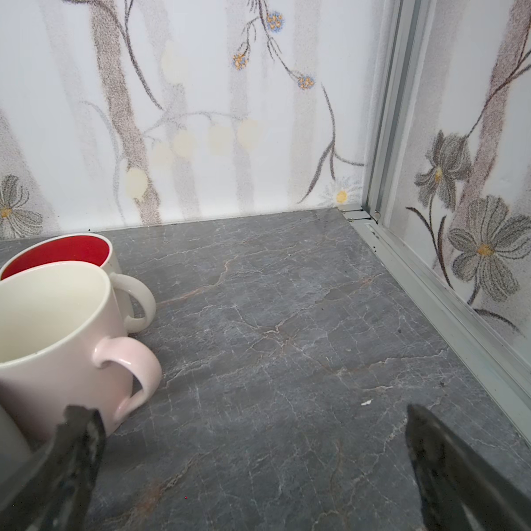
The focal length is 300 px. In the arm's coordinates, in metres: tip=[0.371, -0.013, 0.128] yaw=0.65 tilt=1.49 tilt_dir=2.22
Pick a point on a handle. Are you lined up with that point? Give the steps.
Handle: pixel (125, 351)
Going straight down, the gripper lands: below the picture
Offset right in the picture ≈ -0.068 m
Offset up in the picture ≈ 0.056 m
Picture right, in the arm's axes = (cos(yaw), sin(yaw)) = (cos(0.65), sin(0.65)) = (0.796, 0.605)
Picture up, in the arm's axes = (-sin(yaw), cos(yaw)) = (-0.605, 0.796)
Move = offset right · picture right + offset up · picture up = -0.068 · (0.796, 0.605) + 0.056 · (-0.605, 0.796) = (-0.088, 0.003) m
New position = tip + move = (0.371, -0.013) + (-0.088, 0.003) = (0.283, -0.010) m
Distance to move = √((-0.088)² + 0.003²) = 0.088 m
Lined up (within 0.02 m)? 0.088 ≥ 0.02, so no
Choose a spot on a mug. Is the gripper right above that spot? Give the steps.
Mug: pixel (39, 332)
Going straight down, the gripper lands: below the picture
Offset right in the picture ≈ -0.144 m
Offset up in the picture ≈ 0.093 m
Picture right, in the arm's axes = (cos(yaw), sin(yaw)) = (cos(0.65), sin(0.65)) = (0.796, 0.605)
Picture up, in the arm's axes = (-sin(yaw), cos(yaw)) = (-0.605, 0.796)
Move = offset right · picture right + offset up · picture up = -0.144 · (0.796, 0.605) + 0.093 · (-0.605, 0.796) = (-0.171, -0.013) m
New position = tip + move = (0.371, -0.013) + (-0.171, -0.013) = (0.200, -0.026) m
Distance to move = √((-0.171)² + (-0.013)²) = 0.171 m
Lined up (within 0.02 m)? 0.171 ≥ 0.02, so no
